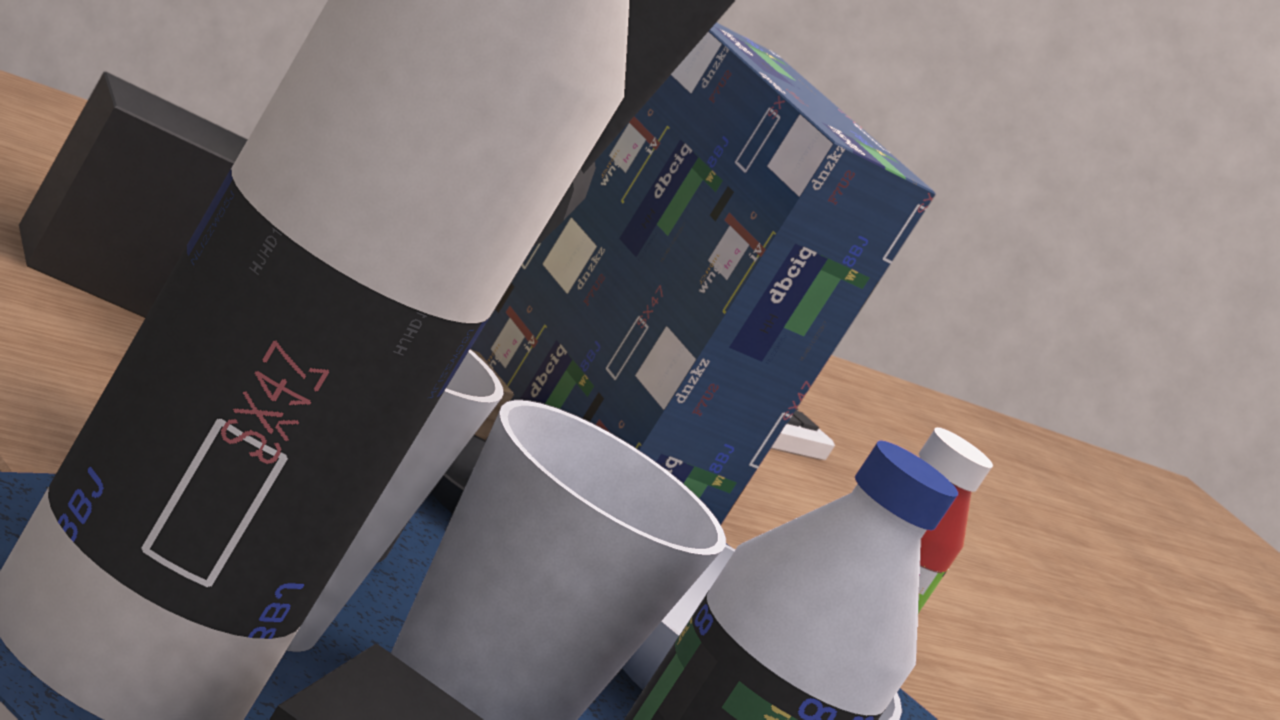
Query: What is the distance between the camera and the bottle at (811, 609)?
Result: 0.808 metres, roughly.
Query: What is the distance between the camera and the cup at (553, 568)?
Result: 0.860 metres, roughly.
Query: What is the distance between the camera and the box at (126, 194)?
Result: 1.085 metres, roughly.
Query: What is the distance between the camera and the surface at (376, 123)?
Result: 0.734 metres, roughly.
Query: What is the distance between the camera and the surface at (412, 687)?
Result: 0.802 metres, roughly.
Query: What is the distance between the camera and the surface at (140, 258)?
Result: 1.098 metres, roughly.
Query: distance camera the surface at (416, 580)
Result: About 1.016 metres from the camera.
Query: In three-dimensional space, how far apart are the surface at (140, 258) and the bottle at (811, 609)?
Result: Close to 0.408 metres.
